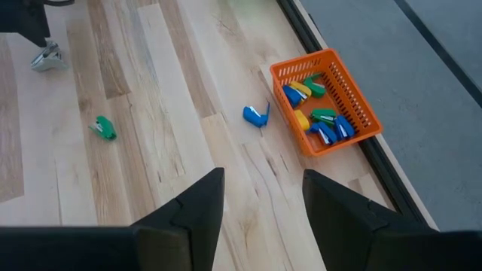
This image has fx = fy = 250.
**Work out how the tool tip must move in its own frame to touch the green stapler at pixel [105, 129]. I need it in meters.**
0.214 to the left / 0.061 down / 0.247 forward

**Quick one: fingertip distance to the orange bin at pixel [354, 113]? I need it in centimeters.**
31.9

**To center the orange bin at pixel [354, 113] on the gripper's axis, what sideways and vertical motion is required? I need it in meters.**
0.164 to the right / 0.043 down

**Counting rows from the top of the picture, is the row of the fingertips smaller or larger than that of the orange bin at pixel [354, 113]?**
Larger.

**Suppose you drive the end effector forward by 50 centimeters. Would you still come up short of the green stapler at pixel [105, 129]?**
No.

